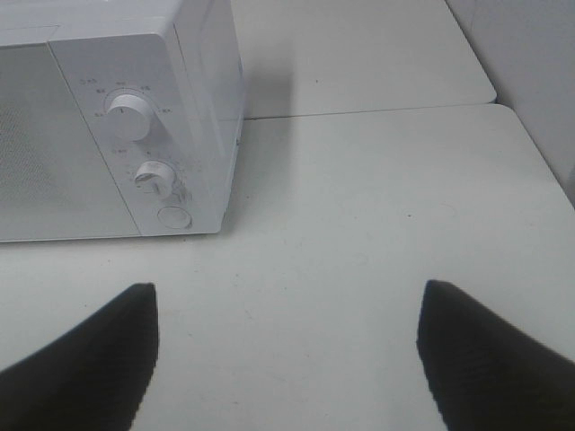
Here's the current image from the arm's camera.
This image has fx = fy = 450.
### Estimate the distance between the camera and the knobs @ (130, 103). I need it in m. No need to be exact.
0.38

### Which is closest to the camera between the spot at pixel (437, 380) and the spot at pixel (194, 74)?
spot at pixel (437, 380)

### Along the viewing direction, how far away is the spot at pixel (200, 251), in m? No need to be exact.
0.51

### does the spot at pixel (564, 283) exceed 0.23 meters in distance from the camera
Yes

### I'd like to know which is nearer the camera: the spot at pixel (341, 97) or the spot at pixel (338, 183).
spot at pixel (338, 183)

